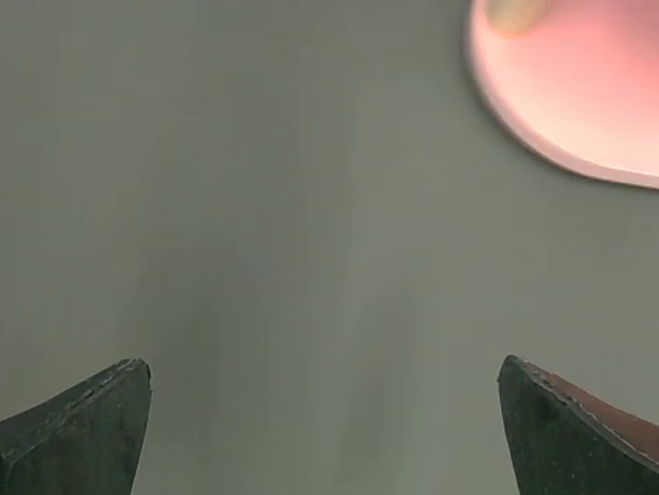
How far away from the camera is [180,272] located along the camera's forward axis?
33.9 centimetres

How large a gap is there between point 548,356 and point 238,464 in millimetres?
182

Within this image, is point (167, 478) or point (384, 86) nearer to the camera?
point (167, 478)

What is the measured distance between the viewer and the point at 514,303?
1.150 feet

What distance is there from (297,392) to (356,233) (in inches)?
3.86

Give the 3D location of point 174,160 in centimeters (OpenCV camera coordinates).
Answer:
(-9.2, -5.1, 36.2)

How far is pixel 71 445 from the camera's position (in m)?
0.102

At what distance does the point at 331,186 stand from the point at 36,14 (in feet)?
0.712

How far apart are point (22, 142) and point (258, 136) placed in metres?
0.138

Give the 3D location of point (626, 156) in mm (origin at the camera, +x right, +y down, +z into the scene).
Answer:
(175, -53, 365)

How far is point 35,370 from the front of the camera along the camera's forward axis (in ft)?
1.029

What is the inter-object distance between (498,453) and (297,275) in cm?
14.6

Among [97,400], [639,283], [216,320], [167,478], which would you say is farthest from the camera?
[639,283]

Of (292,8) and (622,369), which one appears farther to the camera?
(292,8)

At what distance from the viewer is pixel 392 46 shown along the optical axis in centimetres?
40.4

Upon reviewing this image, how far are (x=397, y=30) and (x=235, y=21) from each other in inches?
4.13

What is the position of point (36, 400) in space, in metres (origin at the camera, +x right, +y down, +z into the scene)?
(-0.153, 0.080, 0.308)

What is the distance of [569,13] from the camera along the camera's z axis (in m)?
0.395

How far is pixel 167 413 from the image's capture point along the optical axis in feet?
1.025

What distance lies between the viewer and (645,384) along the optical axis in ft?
1.120

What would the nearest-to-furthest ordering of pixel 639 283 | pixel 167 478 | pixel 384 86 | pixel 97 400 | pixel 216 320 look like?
pixel 97 400 → pixel 167 478 → pixel 216 320 → pixel 639 283 → pixel 384 86

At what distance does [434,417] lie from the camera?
1.064 feet
